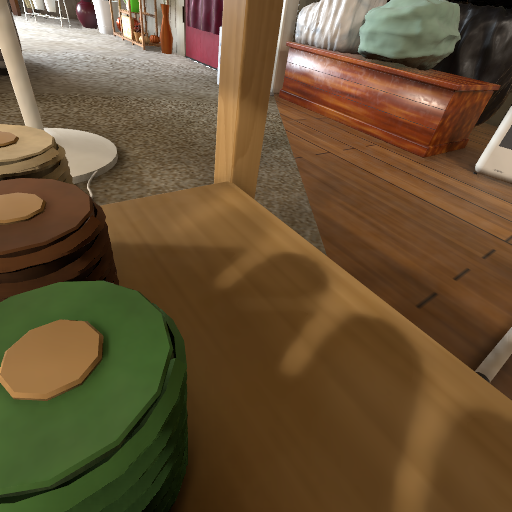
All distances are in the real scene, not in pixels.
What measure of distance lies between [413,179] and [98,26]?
12.477ft

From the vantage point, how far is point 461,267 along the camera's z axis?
29.34 inches

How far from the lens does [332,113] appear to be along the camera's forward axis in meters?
1.692

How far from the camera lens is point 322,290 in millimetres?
291

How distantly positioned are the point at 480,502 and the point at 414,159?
1.433 m

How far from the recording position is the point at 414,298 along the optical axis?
2.078 feet

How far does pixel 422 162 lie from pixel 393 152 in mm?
132

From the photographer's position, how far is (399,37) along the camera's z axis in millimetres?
1327

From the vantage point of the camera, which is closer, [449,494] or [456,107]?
[449,494]

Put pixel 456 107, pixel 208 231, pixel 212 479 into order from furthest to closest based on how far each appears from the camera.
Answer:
1. pixel 456 107
2. pixel 208 231
3. pixel 212 479

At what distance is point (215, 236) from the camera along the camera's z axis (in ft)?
1.101

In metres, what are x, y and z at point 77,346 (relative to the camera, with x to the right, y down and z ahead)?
(-0.056, 0.028, 0.095)

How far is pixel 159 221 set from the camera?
34.3 centimetres

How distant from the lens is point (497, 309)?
642 mm

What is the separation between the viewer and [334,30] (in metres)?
1.586

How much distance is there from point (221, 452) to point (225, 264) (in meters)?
0.165

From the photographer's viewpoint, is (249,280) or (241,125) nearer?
(249,280)

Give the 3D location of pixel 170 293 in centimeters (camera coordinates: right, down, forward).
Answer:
(-7.4, 3.2, 26.3)

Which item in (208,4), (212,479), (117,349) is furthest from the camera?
(208,4)

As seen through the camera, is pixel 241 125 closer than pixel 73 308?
No

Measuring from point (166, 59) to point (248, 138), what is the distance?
8.792 feet

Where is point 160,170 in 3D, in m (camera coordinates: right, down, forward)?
(-0.292, -0.261, 0.931)

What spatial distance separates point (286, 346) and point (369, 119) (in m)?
1.611
